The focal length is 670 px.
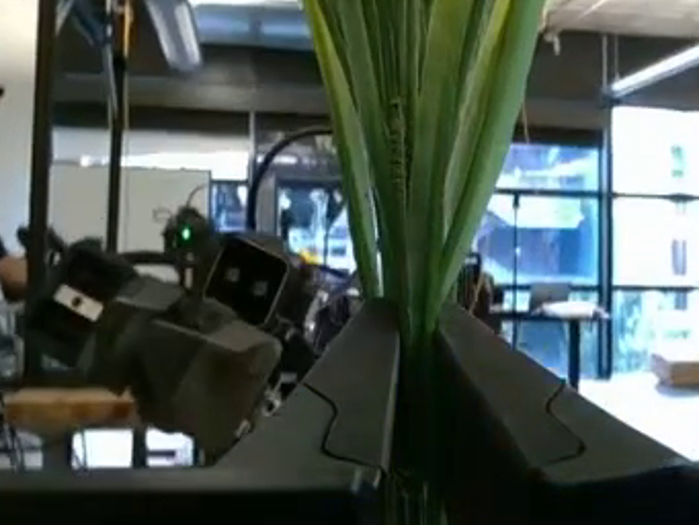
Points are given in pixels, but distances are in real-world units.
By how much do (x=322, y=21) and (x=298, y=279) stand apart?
11.32 inches

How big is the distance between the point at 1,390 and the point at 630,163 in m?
4.666

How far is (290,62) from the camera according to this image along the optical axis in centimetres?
475.3

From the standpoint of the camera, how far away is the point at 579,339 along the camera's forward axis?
15.619ft

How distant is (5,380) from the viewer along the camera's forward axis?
1597mm

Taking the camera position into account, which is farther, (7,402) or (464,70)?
(7,402)

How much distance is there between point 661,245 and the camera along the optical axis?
5.029 meters

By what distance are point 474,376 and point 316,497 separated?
4.5cm

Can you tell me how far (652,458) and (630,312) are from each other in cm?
534.8

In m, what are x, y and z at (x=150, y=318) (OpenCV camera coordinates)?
(-0.089, 0.025, 0.303)

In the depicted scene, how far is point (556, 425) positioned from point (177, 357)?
249 millimetres

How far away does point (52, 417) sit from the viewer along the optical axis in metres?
1.535

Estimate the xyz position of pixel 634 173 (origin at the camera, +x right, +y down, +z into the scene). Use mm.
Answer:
(2175, -683, 5023)

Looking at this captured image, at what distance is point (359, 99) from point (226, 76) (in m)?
4.864

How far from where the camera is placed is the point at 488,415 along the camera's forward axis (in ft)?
0.229

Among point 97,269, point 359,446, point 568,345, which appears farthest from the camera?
point 568,345

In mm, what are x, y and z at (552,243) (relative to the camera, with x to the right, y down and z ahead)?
(1524, -151, 4994)

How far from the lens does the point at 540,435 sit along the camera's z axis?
0.211 feet

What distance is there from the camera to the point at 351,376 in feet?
0.255

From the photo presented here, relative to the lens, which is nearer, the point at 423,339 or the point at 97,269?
the point at 423,339

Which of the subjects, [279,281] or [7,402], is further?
[7,402]

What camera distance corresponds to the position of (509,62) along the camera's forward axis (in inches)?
3.86

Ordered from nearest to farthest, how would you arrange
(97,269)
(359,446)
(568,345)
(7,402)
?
(359,446) → (97,269) → (7,402) → (568,345)
